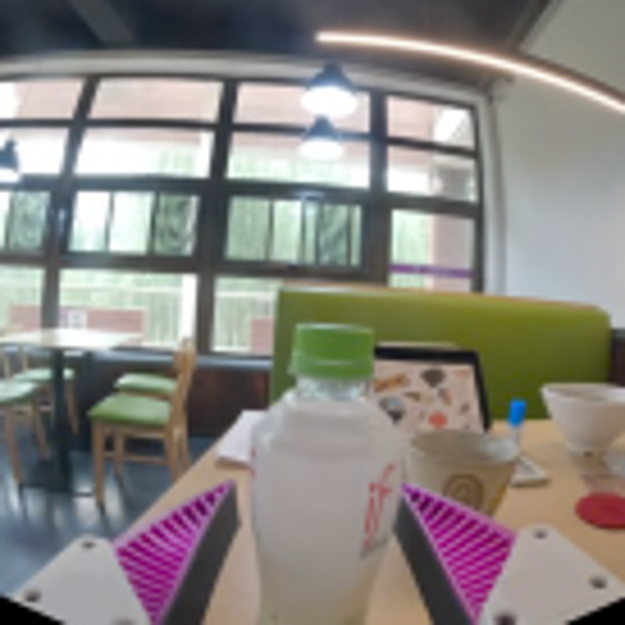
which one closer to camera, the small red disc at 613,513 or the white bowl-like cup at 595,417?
the small red disc

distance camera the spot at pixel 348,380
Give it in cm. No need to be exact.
15 centimetres

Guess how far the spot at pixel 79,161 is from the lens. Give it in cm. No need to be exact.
283 centimetres

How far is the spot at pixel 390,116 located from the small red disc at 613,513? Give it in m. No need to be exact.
3.57 metres

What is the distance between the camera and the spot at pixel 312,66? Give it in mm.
2956 millimetres

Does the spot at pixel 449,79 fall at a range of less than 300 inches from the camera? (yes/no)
yes

